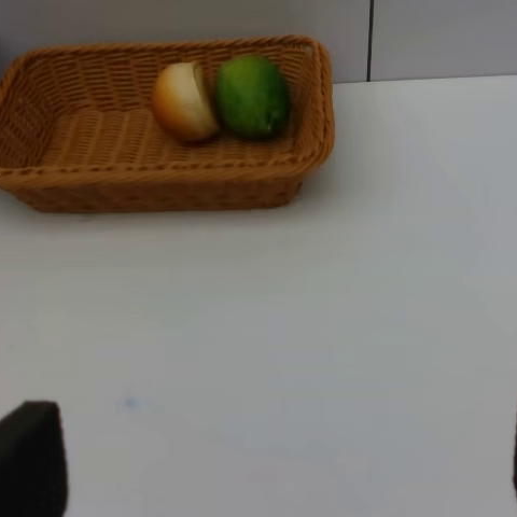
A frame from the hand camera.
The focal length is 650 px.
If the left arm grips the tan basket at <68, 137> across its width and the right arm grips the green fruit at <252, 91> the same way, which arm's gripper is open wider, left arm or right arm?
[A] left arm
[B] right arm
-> A
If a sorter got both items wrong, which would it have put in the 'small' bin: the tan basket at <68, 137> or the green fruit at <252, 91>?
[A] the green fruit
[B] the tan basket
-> B
